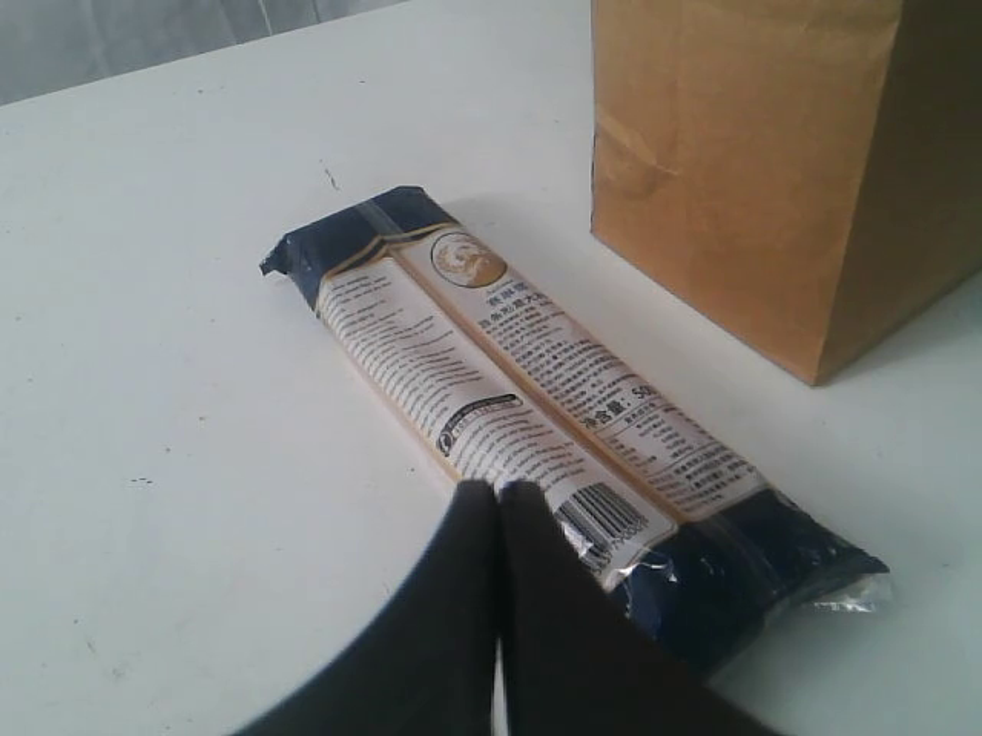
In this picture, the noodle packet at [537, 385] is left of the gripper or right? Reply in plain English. Going by the photo, right.
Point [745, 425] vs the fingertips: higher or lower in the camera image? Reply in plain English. Point [745, 425] is higher in the camera image.
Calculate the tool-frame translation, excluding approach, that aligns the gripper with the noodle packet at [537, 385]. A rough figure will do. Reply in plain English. Move 2 cm to the right and 4 cm down.
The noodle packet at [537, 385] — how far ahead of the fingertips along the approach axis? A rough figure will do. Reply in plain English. Approximately 16 cm.
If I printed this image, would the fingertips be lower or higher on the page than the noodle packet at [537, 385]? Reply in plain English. In the image, the fingertips appear lower than the noodle packet at [537, 385].
